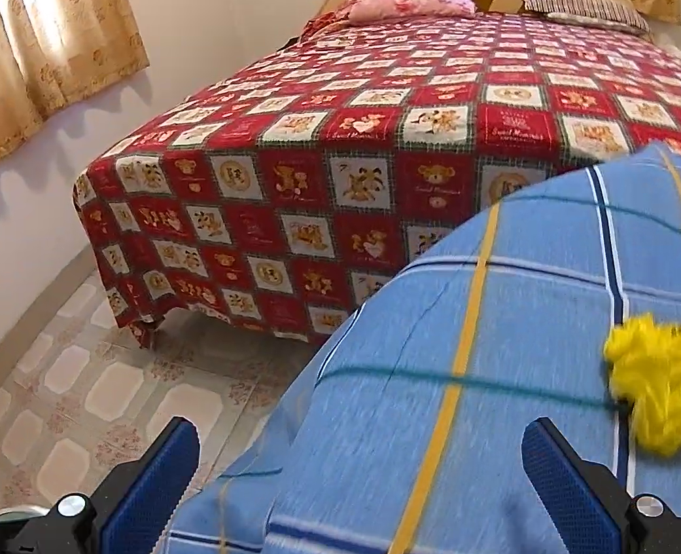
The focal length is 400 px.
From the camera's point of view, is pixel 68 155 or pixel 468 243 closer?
pixel 468 243

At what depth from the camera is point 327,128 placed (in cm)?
50.0

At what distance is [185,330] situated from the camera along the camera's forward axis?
114.6 centimetres

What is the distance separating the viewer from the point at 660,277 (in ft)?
0.612

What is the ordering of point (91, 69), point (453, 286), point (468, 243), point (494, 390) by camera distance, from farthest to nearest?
point (91, 69), point (468, 243), point (453, 286), point (494, 390)

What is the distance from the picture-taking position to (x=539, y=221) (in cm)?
23.4

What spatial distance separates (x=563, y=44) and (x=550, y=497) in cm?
121.6

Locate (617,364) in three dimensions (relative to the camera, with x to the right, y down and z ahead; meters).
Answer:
(0.117, 0.035, 0.138)

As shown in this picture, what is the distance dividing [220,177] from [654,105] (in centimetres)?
66.6

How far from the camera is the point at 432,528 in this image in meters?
0.117

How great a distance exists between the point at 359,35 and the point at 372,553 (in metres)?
1.595

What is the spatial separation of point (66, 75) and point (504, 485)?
1.827 metres

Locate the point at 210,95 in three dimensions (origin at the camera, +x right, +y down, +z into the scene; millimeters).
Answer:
(-319, -449, 888)

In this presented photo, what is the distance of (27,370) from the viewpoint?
1.161 metres

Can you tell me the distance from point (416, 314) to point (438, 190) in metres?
0.326

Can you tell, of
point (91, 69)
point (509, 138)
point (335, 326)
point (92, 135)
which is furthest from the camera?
point (92, 135)

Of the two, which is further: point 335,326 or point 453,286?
point 335,326

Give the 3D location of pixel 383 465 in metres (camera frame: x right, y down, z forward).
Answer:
(0.016, 0.071, 0.139)

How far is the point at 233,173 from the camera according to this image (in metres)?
0.583

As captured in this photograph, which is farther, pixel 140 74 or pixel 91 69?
pixel 140 74

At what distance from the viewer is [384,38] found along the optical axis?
1163 mm

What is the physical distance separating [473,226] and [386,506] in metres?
0.177

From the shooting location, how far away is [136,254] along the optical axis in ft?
2.766
